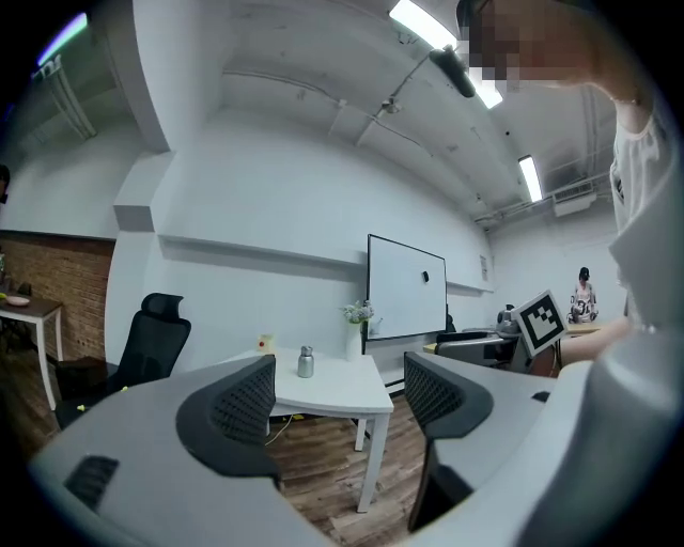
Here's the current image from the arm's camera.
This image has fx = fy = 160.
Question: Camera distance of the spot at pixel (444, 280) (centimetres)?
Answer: 179

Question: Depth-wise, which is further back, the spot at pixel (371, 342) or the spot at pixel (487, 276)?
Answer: spot at pixel (487, 276)

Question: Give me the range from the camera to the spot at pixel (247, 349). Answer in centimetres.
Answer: 110

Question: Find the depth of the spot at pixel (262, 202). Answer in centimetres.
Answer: 117

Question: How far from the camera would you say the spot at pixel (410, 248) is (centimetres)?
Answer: 158

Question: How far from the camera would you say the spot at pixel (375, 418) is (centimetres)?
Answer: 44

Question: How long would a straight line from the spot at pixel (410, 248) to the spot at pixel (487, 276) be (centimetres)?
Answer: 296

